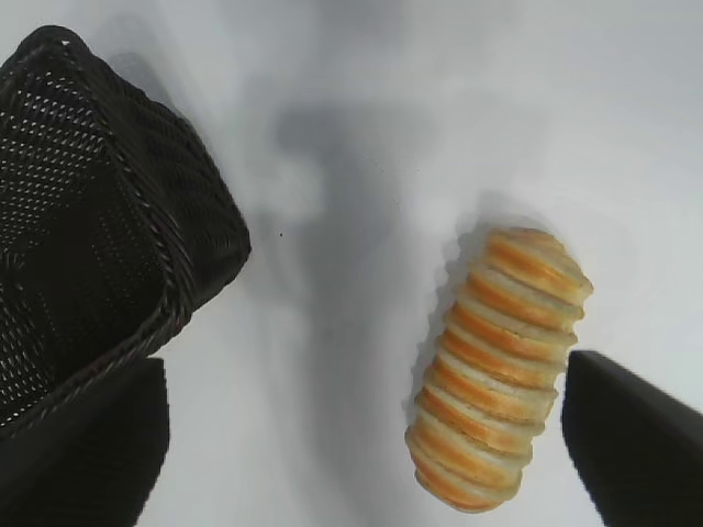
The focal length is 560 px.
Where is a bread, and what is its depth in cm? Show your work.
Pixel: (484, 401)
Edges: (446, 502), (547, 234)
Span in the image = sqrt((547 - 446)**2 + (502 - 234)**2) = 286 px
Real span ~ 13.7 cm
Distance = focal length * real span / span in the image = 560 * 13.7 / 286 = 26.8 cm
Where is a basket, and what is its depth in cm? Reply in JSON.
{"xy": [123, 230], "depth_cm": 38.6}
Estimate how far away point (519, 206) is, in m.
0.296
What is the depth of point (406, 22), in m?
0.326
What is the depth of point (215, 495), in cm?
37.4
